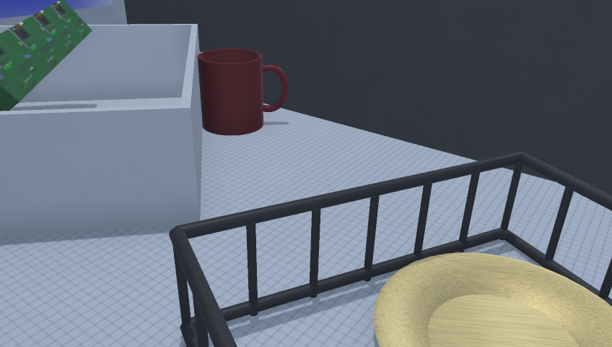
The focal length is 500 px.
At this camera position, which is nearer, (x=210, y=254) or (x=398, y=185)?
(x=398, y=185)

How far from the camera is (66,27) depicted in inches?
25.62

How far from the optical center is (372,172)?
23.75 inches

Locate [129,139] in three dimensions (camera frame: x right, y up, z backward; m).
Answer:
(-0.157, 0.030, -0.443)

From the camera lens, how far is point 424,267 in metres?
0.415

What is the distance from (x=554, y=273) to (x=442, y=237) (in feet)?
0.342

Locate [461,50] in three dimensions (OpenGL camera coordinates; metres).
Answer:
(0.277, 0.220, -0.890)

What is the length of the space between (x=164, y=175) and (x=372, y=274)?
0.210 metres

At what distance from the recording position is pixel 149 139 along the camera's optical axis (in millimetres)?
446

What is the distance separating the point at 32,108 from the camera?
767mm

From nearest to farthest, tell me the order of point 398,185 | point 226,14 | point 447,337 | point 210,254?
point 447,337
point 398,185
point 210,254
point 226,14

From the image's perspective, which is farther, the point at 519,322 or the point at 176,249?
the point at 519,322

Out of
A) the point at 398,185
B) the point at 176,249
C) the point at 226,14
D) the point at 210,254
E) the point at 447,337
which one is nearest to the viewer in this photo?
the point at 176,249

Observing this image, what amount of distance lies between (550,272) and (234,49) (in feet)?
1.678

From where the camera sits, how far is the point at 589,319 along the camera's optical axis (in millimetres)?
369

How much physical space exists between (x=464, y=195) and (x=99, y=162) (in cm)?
38.0

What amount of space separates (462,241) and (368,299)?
11.5 cm

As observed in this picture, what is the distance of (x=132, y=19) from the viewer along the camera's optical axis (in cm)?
139.1

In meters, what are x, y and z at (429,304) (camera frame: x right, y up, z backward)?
(0.096, -0.101, -0.386)

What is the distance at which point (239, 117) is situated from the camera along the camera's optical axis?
686 mm

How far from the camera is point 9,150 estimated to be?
0.428 meters

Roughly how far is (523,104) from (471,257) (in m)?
0.528

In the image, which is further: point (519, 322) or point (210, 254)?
point (210, 254)
